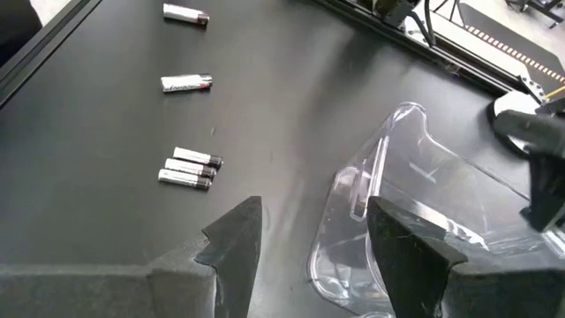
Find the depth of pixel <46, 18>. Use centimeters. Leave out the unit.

28.0

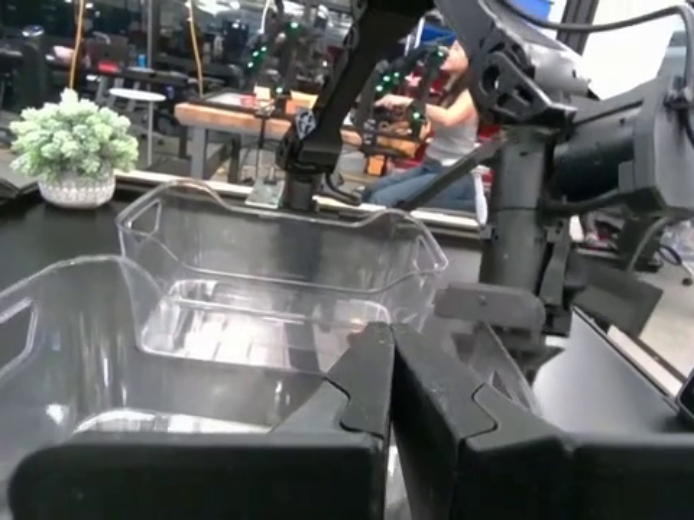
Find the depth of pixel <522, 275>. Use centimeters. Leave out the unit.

31.2

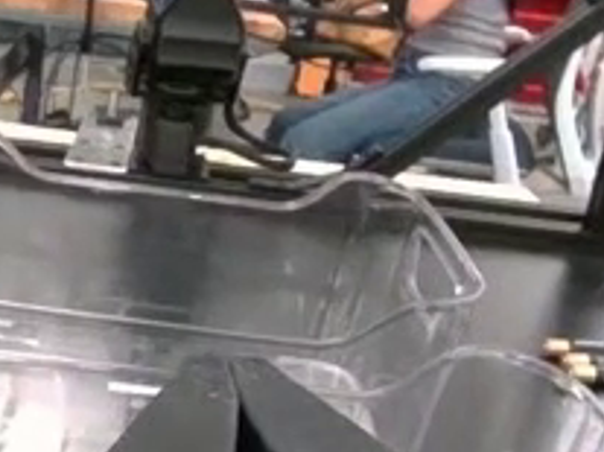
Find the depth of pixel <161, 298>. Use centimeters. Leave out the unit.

56.3

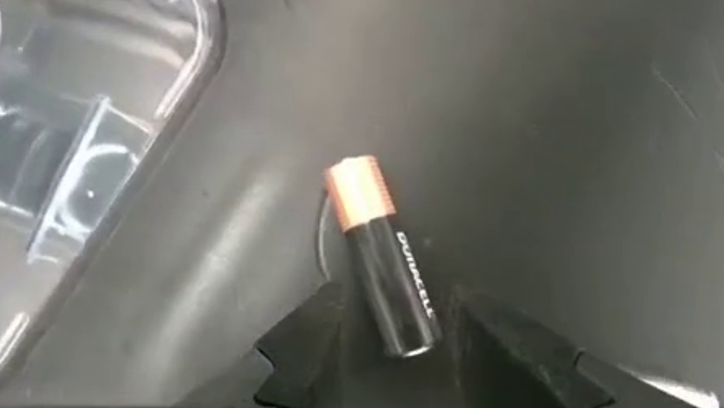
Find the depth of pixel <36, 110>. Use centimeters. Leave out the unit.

13.7

